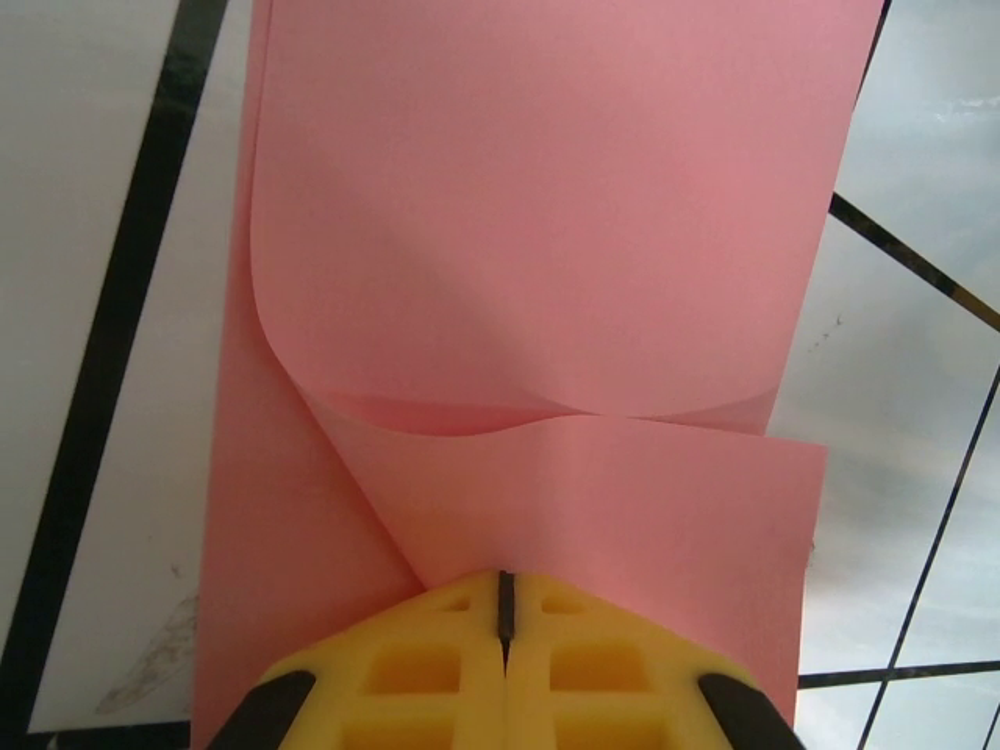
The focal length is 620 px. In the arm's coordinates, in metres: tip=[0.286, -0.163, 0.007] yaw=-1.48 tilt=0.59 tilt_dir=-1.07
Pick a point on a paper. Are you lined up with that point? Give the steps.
Paper: at (528, 222)
Going straight down, the gripper lands at: (500, 598)
Gap right in the image ≈ 0.004 m
Gap up in the image ≈ 0.056 m
Image right, in the arm's axes = (cos(yaw), sin(yaw)) = (cos(-1.48), sin(-1.48)) = (0.091, -0.996)
Image up, in the arm's axes = (-sin(yaw), cos(yaw)) = (0.996, 0.091)
Move = gap right * image right + gap up * image up = 0.004 * (0.091, -0.996) + 0.056 * (0.996, 0.091) = (0.056, 0.001) m
Goal = tip + move = (0.286, -0.163) + (0.056, 0.001) = (0.342, -0.162) m
Distance to move = sqrt(0.056^2 + 0.001^2) = 0.056 m
Lined up (within 0.02 m)? 0.056 >= 0.02, so no
